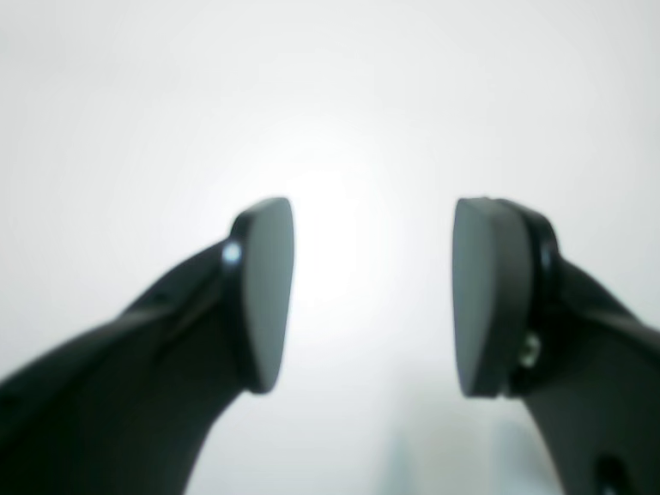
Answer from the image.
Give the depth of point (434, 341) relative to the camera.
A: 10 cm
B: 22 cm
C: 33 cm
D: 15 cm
B: 22 cm
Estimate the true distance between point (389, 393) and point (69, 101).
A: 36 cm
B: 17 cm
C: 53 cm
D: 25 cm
D: 25 cm
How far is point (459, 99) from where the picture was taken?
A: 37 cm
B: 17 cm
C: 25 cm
C: 25 cm
